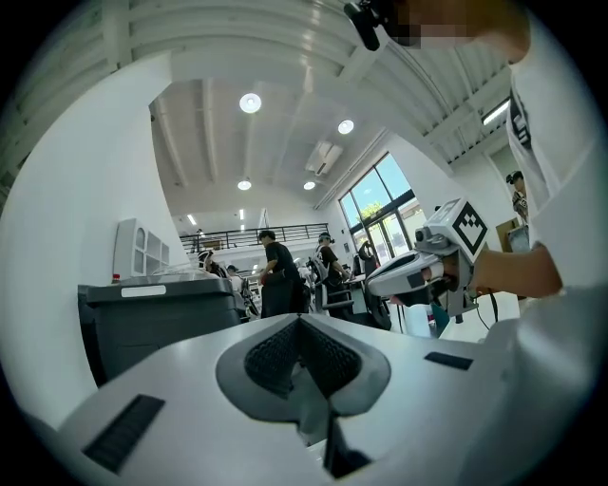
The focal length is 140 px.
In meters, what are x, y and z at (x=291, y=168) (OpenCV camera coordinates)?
(-0.456, -3.082, 5.470)

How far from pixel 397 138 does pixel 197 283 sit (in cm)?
566.8

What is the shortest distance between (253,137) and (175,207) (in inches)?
155.29

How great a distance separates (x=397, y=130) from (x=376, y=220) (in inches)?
164.89

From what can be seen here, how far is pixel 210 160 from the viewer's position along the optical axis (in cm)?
420.3

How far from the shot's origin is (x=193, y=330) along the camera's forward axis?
11.91 inches

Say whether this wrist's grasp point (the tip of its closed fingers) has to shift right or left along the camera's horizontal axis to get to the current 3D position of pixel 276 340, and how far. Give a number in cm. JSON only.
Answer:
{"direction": "left", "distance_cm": 2.3}

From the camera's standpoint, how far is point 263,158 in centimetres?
480.5

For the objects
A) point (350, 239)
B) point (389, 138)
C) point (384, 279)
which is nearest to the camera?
point (384, 279)

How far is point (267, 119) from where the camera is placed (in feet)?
11.29

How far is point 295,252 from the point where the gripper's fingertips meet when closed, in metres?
5.91

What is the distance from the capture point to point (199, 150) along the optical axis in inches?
148.66

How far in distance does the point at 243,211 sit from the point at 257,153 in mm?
2415

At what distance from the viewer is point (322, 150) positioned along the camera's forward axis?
4523 millimetres

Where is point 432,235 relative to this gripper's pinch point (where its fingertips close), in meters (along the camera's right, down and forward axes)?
(0.184, -0.064, 0.058)

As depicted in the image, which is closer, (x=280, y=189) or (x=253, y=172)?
(x=253, y=172)

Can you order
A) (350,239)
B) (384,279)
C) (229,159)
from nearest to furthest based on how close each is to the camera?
(384,279)
(229,159)
(350,239)

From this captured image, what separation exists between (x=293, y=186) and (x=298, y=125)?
2.87 m

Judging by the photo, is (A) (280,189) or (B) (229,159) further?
(A) (280,189)

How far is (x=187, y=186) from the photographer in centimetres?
468.9

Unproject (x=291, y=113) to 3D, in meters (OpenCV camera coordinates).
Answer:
(-0.330, -3.877, 3.387)

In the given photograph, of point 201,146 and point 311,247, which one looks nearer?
point 201,146

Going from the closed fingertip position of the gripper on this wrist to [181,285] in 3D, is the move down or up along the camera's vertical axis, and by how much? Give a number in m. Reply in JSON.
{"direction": "down", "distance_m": 0.054}

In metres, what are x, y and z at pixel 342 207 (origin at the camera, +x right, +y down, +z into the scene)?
(1.911, -1.720, 6.570)

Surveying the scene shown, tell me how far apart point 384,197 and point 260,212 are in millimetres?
5016

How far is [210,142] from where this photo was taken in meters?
3.61

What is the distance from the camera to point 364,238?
5781mm
